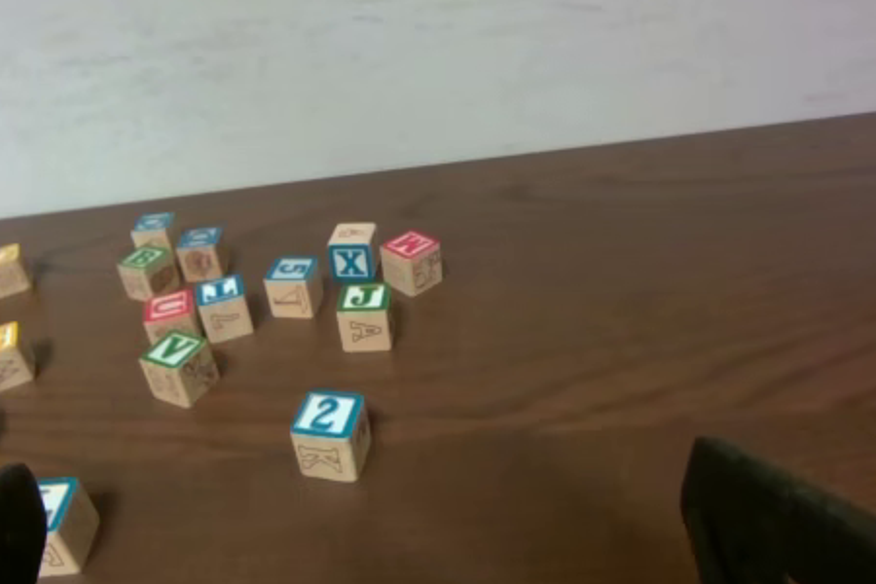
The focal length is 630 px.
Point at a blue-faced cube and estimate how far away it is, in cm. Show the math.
Location: (220, 292)
Edge pixels: (217, 281), (232, 338)
Span in the image = sqrt((232 - 217)^2 + (338 - 281)^2) = 59 px
Real span: about 3.8 cm
Depth = focal length * real span / span in the image = 630 * 3.8 / 59 = 40.6 cm
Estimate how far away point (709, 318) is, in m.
0.366
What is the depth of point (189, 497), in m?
0.311
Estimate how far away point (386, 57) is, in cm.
56.0
